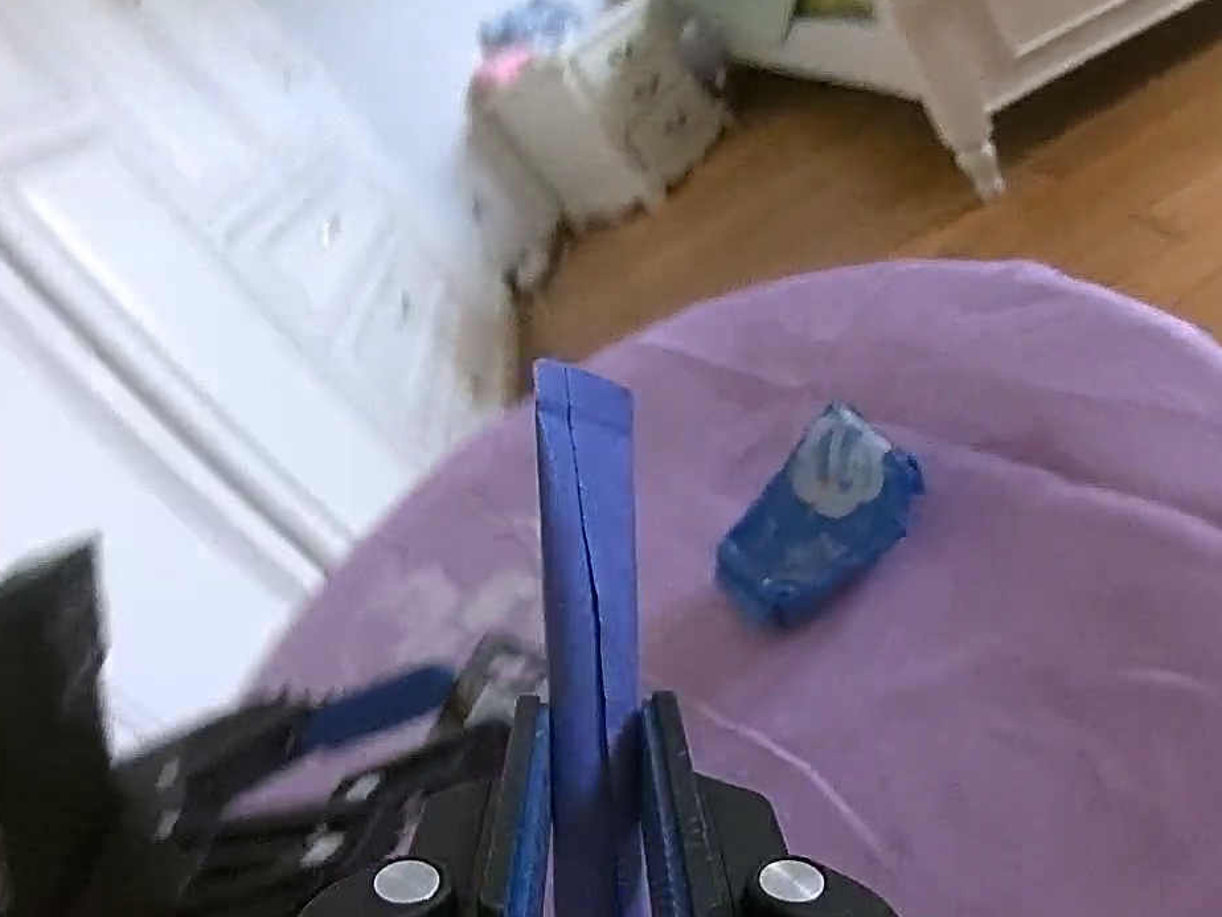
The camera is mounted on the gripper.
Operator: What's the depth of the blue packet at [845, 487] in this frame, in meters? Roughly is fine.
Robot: 0.27 m
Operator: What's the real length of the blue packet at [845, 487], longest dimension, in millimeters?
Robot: 77 mm
